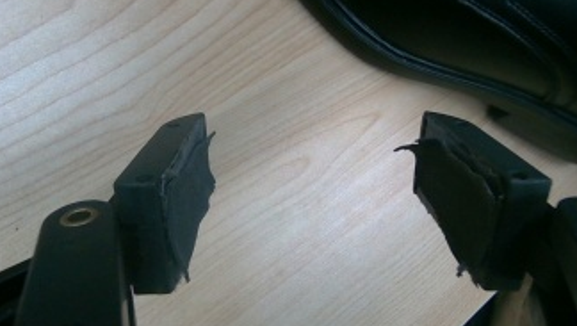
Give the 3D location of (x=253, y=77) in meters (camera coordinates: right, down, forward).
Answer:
(-0.018, -0.044, 0.195)

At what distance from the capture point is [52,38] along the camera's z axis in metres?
0.17

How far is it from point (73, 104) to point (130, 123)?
0.03 metres

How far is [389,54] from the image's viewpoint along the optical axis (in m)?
0.20

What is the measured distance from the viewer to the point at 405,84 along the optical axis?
0.22 m

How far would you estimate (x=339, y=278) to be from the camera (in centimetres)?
20.0

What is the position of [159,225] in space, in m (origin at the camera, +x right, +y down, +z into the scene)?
(-0.026, 0.012, 0.077)

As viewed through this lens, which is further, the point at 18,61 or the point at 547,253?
the point at 18,61

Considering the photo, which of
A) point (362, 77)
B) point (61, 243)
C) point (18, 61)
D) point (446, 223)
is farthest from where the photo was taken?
point (362, 77)

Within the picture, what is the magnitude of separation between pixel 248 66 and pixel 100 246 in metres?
0.14

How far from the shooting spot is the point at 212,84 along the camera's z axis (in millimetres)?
189

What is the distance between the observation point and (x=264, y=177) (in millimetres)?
193

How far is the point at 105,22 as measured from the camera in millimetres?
177

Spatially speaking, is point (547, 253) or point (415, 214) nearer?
point (547, 253)

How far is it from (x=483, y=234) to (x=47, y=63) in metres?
0.18

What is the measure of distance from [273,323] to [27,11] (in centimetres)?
18.2

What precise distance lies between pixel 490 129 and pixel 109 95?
0.707 ft

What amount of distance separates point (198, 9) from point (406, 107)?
0.12 m

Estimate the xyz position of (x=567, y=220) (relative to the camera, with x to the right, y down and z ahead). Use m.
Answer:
(0.050, 0.010, 0.069)

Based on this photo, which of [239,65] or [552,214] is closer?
[552,214]

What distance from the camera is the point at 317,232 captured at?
0.20 m

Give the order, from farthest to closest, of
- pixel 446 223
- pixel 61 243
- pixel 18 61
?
pixel 18 61
pixel 446 223
pixel 61 243

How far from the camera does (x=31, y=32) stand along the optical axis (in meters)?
0.17
